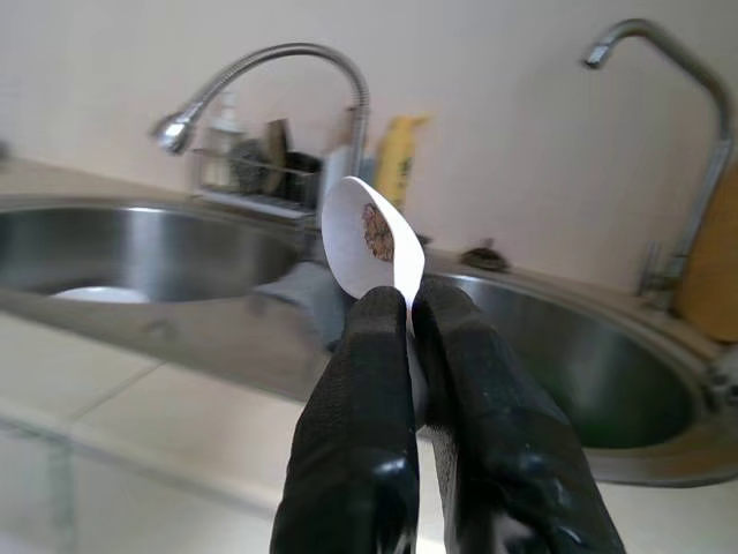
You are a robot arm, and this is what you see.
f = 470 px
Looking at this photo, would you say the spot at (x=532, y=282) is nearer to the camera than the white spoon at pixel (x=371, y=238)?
no
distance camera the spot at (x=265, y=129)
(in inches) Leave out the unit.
30.5
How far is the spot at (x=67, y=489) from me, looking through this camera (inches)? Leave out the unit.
9.8
